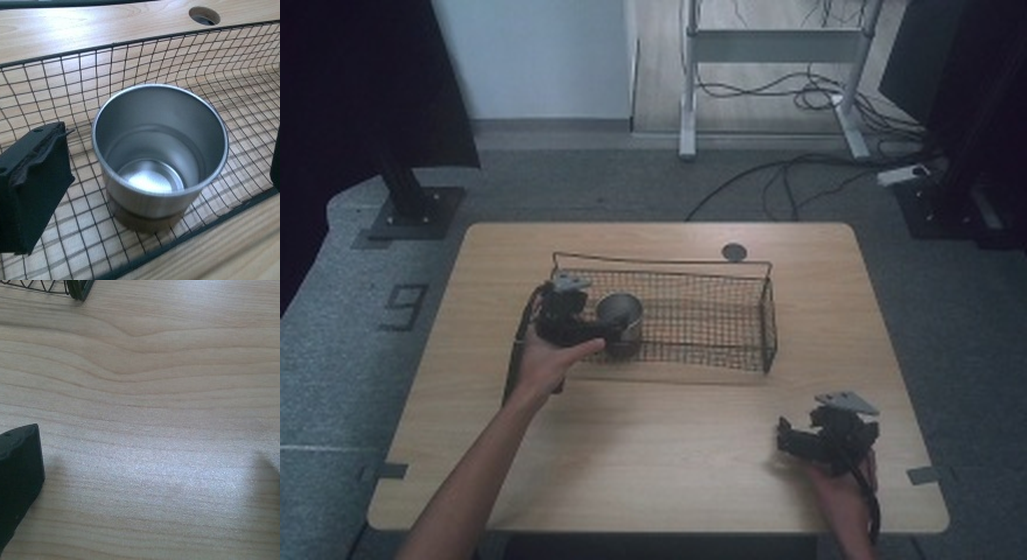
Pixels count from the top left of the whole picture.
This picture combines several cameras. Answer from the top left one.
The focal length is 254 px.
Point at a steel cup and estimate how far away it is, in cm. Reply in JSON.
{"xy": [160, 152], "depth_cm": 21.6}
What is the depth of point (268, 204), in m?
0.225
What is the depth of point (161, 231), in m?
0.198
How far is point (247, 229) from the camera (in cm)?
21.0
